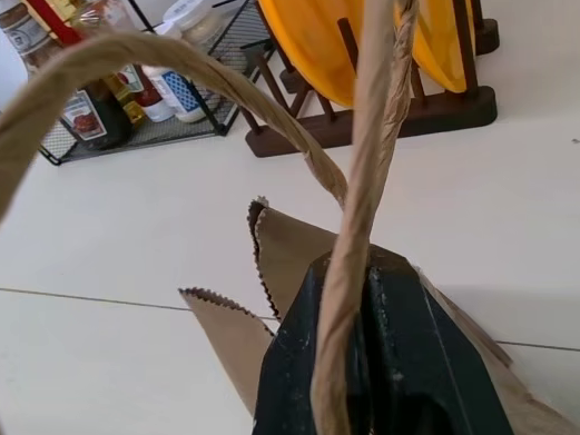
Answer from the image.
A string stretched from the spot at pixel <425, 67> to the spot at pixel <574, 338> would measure 0.18 metres.
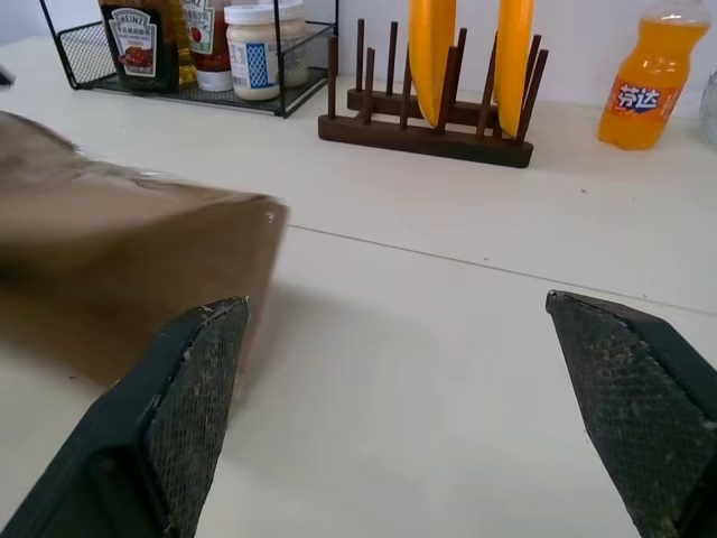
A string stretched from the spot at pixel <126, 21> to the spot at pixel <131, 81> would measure 0.06 metres.
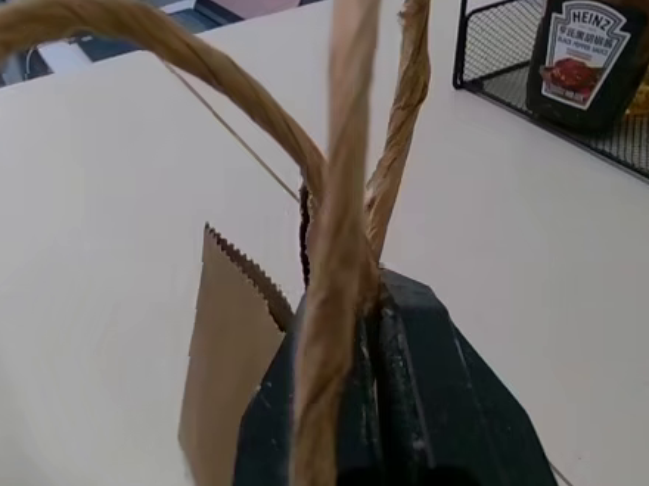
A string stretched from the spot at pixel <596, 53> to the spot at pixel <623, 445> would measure 0.27 metres.
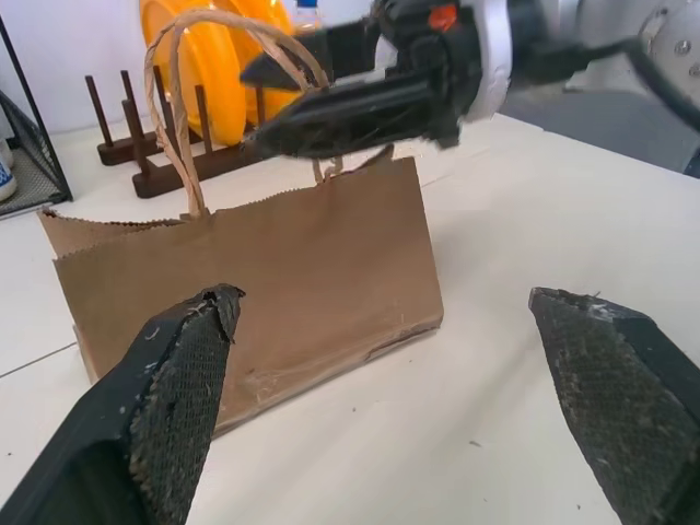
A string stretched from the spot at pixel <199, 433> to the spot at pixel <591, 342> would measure 0.07 metres.
